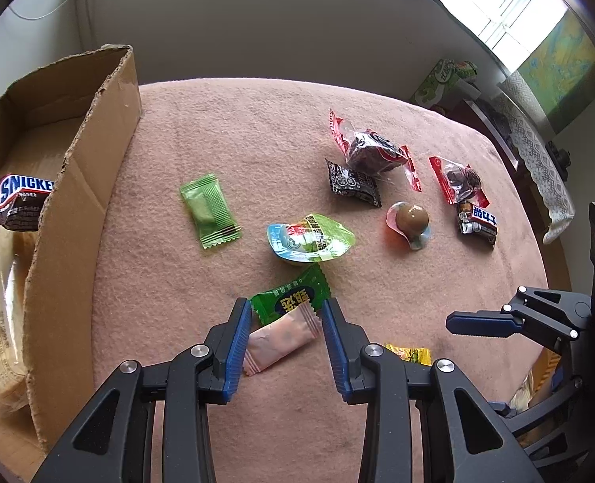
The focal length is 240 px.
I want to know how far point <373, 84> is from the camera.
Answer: About 69.3 cm
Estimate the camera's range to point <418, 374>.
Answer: About 6.9 cm
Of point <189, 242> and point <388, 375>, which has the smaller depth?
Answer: Point <388, 375>
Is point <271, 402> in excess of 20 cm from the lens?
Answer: No
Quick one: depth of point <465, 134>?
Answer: About 30.3 cm
